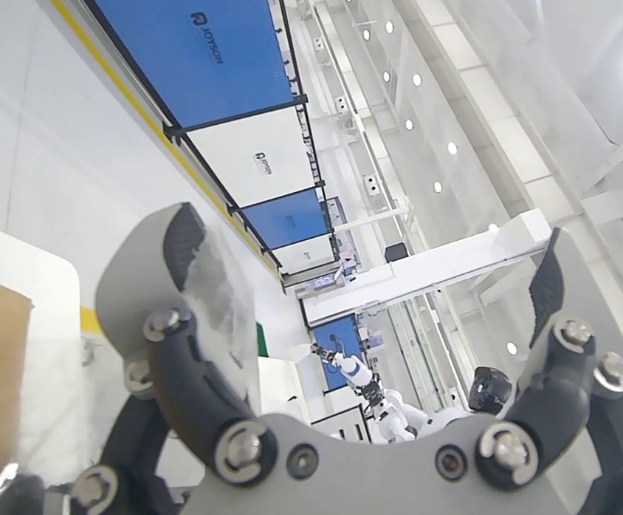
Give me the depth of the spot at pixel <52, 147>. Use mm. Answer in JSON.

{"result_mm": 1604}

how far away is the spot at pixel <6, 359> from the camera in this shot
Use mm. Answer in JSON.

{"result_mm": 244}

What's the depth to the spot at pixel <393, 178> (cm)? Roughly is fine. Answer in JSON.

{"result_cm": 663}

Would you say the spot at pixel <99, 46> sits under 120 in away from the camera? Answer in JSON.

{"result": true}

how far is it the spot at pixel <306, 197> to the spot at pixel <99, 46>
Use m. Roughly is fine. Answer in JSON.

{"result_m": 2.46}

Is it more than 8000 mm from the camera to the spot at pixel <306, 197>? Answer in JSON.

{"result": false}

